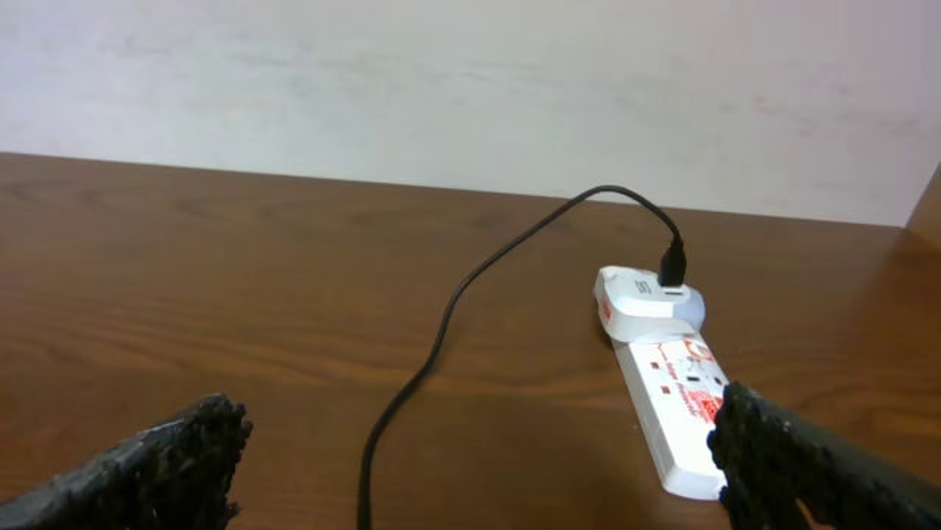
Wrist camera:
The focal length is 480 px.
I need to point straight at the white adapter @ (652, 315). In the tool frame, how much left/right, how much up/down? Right by 4.9in, down by 3.8in
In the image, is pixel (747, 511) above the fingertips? No
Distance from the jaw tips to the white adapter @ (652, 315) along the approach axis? 8.2in
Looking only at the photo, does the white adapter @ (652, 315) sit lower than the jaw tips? No
